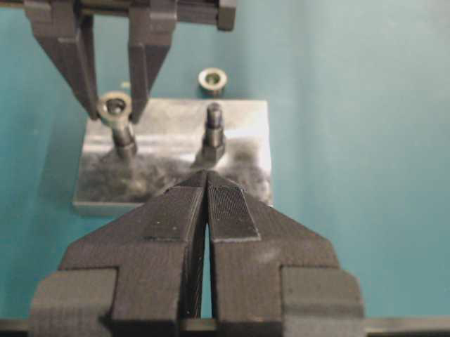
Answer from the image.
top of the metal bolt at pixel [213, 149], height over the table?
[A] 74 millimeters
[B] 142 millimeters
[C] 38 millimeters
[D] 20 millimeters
A
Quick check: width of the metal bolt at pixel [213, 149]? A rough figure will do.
13 millimeters
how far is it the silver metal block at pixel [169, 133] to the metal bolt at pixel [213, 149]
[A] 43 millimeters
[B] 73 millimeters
A
